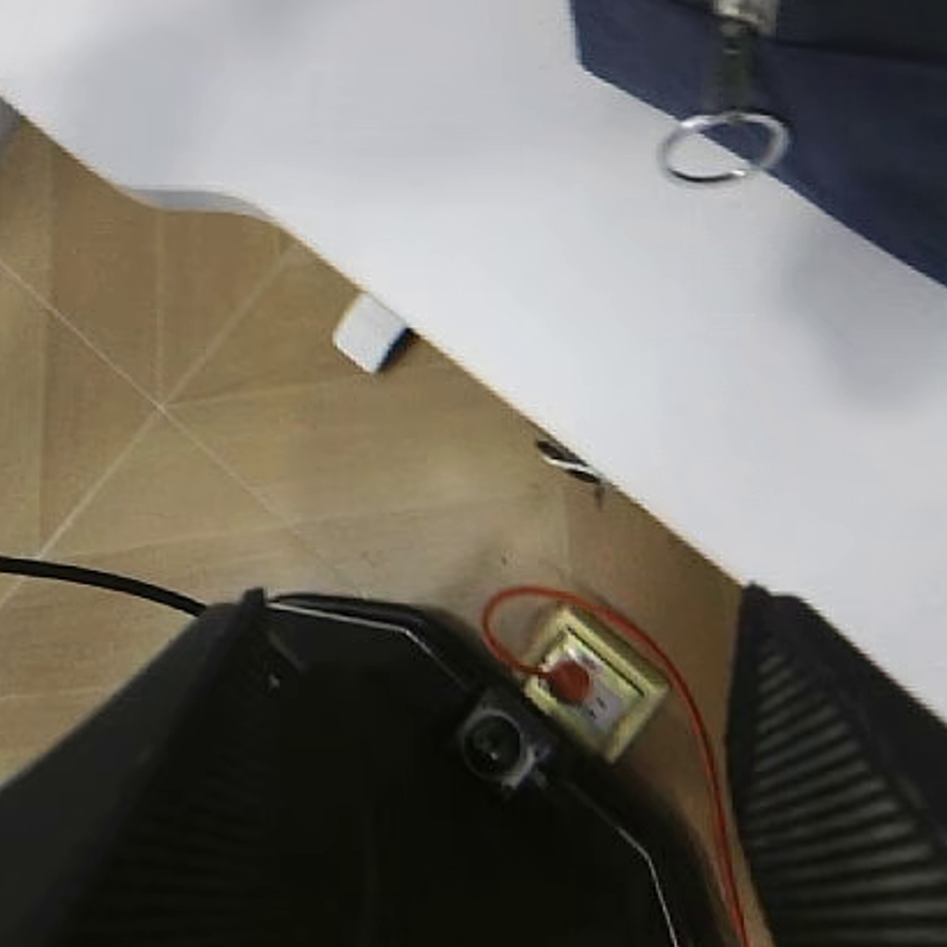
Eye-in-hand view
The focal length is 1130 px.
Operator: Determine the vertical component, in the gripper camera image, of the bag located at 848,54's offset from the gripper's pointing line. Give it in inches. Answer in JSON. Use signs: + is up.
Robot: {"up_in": 1.9}
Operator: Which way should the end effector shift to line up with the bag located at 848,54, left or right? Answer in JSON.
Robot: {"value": "right"}
